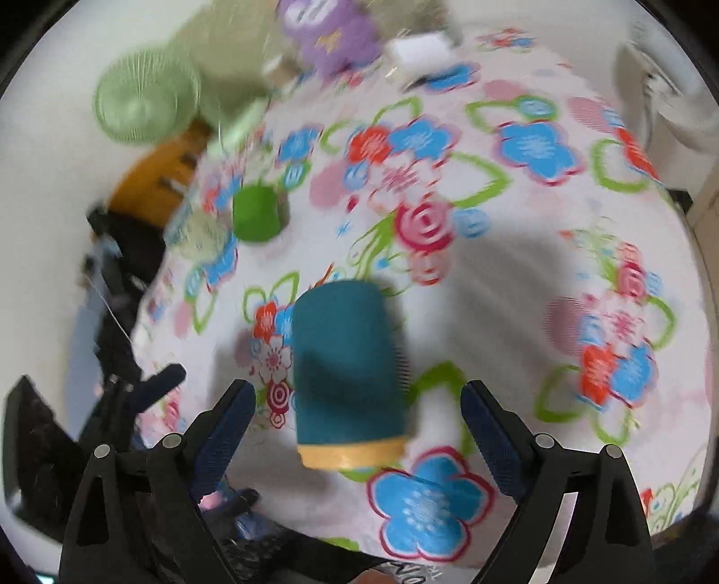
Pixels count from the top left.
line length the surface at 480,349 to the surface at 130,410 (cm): 24.3
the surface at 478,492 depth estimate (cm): 13.2
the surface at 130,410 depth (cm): 13.7
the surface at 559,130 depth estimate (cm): 16.1
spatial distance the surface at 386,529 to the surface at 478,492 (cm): 7.1
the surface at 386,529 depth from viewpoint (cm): 14.8
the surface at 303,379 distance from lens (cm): 15.3
